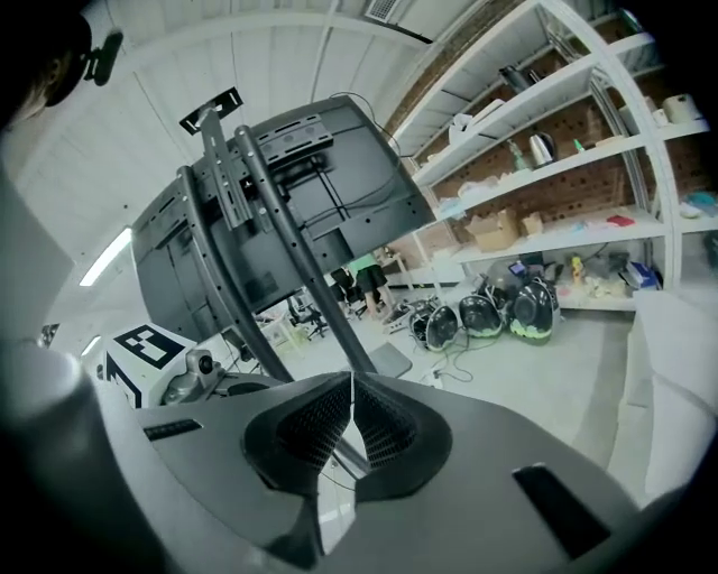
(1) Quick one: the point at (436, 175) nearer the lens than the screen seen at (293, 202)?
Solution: No
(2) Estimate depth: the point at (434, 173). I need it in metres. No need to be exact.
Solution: 1.4 meters
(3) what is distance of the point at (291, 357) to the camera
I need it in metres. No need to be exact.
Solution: 2.8 meters
